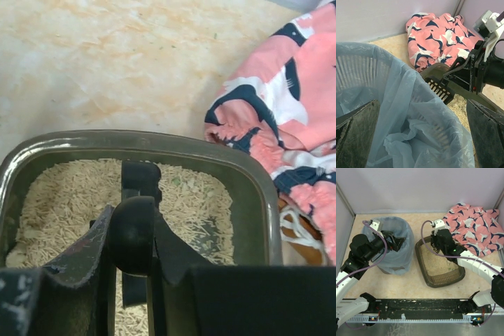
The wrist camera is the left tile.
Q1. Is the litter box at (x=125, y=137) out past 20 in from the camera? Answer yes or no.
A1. no

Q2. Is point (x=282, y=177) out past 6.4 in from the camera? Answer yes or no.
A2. yes

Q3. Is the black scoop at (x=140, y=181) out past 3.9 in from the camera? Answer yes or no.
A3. yes

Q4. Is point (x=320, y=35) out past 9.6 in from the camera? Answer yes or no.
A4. yes

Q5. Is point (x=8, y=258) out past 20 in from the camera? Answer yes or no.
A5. no

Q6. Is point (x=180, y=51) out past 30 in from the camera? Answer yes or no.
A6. no

